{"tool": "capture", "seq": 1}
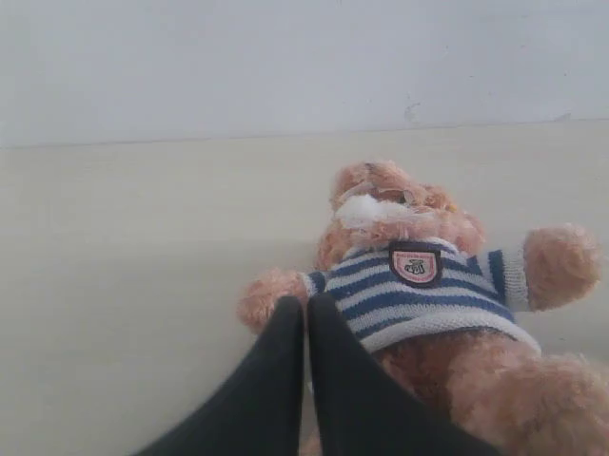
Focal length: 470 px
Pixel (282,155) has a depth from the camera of 0.622 m.
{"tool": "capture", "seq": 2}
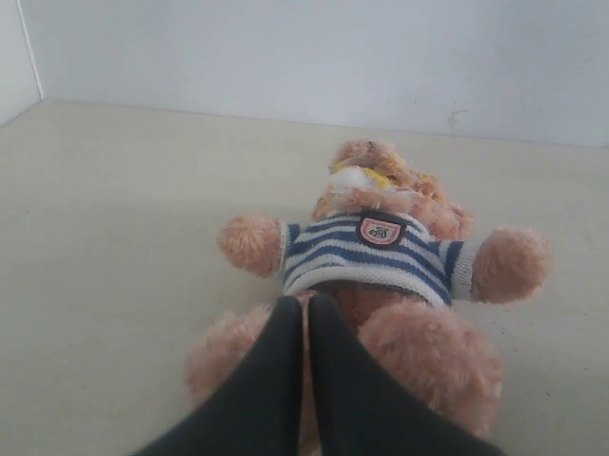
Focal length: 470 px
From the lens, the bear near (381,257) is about 0.295 m away.
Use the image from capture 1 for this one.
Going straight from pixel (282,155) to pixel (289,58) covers 0.125 m.
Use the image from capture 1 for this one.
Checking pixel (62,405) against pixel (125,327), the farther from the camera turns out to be pixel (125,327).
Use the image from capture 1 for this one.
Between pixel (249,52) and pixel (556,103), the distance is 0.416 m.
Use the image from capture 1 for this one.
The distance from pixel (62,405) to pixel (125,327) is 0.071 m.
